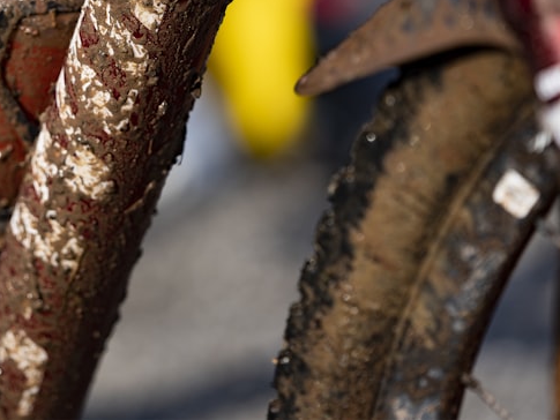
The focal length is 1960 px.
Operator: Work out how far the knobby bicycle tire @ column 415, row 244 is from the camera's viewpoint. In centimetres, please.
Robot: 102.9 cm.
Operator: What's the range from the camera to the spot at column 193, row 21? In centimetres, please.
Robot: 92.7 cm.
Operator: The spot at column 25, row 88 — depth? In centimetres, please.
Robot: 103.1 cm.
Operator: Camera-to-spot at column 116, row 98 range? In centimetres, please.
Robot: 94.2 cm.
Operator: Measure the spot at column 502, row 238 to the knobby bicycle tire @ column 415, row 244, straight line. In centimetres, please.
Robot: 4.5 cm.
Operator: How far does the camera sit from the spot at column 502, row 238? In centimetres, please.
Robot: 101.8 cm.
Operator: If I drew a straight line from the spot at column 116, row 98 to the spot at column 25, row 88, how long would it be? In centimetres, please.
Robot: 10.0 cm.
